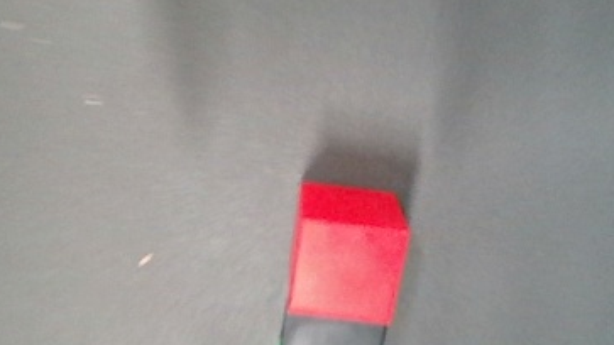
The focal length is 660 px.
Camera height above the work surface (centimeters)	23.1
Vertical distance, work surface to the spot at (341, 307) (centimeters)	3.0
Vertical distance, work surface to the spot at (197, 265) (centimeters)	0.0
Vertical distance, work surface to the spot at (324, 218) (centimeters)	2.8
